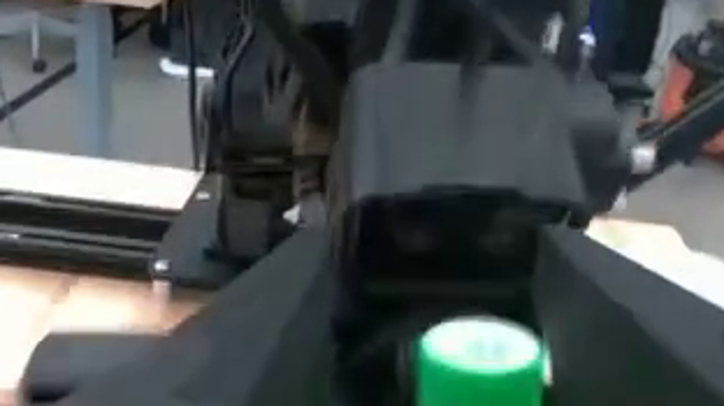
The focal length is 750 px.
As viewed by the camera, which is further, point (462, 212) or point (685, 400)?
point (462, 212)

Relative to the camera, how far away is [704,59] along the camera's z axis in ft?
10.824

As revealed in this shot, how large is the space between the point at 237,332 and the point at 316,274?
0.057 feet

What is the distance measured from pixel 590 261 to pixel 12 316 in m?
0.462

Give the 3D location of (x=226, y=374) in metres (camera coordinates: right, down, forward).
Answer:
(-0.012, 0.015, 0.066)

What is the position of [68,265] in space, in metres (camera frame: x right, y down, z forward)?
(-0.202, 0.042, 0.525)

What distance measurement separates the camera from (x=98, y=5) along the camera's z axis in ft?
6.523

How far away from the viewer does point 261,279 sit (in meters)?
0.088

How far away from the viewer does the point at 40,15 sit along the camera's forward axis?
309.6 cm

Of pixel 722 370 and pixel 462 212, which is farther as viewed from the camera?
pixel 462 212

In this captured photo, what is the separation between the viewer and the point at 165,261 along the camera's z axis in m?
0.508

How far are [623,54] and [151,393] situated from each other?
382.0 centimetres

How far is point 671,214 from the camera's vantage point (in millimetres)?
2654

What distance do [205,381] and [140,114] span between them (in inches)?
108.97

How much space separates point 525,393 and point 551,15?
0.119m

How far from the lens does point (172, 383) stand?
6.5 cm

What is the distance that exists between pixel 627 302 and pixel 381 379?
95 mm

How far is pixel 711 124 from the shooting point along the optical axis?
17.22 inches

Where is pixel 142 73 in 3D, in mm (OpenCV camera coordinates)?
(-902, -538, 3072)

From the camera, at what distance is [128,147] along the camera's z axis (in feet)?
8.043
